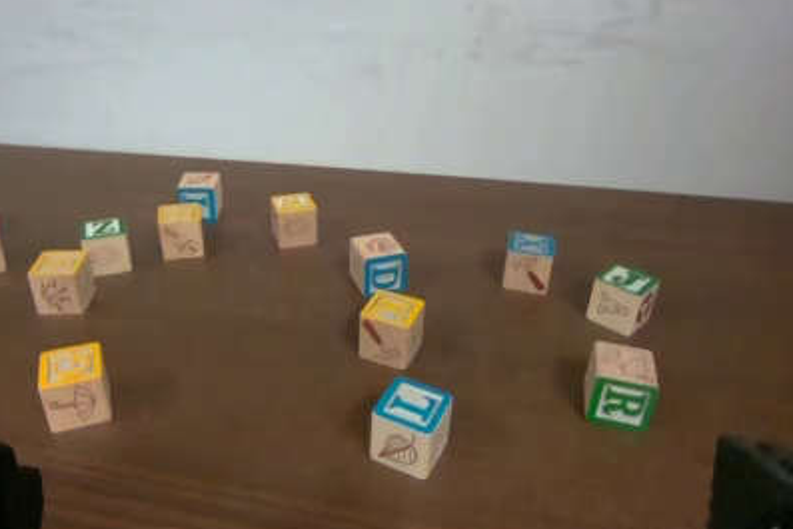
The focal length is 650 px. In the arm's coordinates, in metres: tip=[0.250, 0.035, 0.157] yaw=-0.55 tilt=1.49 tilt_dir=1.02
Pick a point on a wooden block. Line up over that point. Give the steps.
Wooden block: at (414, 408)
Where the gripper would land: below the image
Gap right in the image ≈ 0.034 m
Gap up in the image ≈ 0.163 m
Image right, in the arm's axes = (cos(yaw), sin(yaw)) = (cos(-0.55), sin(-0.55)) = (0.853, -0.523)
Image up, in the arm's axes = (-sin(yaw), cos(yaw)) = (0.523, 0.853)
Move = gap right · image right + gap up · image up = 0.034 · (0.853, -0.523) + 0.163 · (0.523, 0.853) = (0.114, 0.121) m
Goal = tip + move = (0.250, 0.035) + (0.114, 0.121) = (0.364, 0.156) m
Length of the move = √(0.114² + 0.121²) = 0.166 m
Lined up already (within 0.02 m)? 0.166 ≥ 0.02, so no
